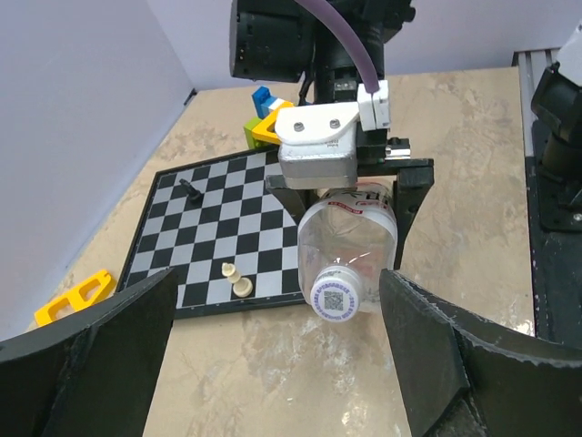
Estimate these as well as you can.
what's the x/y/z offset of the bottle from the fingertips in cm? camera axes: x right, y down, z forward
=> (4.4, -1.7, 9.9)
